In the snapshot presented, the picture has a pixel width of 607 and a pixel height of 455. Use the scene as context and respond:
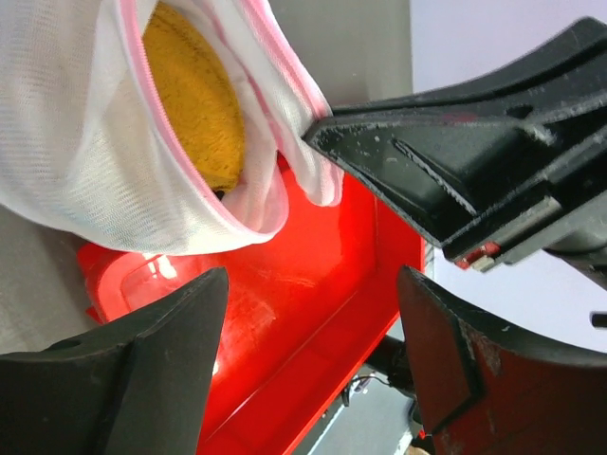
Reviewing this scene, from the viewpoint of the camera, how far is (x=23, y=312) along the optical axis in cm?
23.8

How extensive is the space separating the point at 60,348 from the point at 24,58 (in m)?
0.135

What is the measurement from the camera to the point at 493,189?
15.7 centimetres

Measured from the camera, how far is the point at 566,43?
0.147 meters

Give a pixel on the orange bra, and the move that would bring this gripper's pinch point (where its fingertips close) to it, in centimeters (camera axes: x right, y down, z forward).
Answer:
(194, 104), offset (-6.1, -8.4, 4.6)

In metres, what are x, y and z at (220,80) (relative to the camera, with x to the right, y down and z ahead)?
(-0.048, -0.080, 0.200)

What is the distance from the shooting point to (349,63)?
0.457m

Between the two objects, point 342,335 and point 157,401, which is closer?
point 157,401

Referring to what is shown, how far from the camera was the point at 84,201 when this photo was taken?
157mm

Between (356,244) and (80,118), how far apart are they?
0.443 m

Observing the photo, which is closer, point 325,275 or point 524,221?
point 524,221

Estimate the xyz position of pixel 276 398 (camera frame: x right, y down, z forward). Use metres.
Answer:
(-0.037, 0.199, 0.431)

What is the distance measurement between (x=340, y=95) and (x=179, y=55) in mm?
299

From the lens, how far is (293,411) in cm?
41.7

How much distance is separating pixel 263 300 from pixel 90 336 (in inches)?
13.38

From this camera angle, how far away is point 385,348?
589 mm

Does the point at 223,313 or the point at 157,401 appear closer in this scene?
the point at 157,401

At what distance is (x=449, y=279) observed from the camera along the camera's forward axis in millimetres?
861
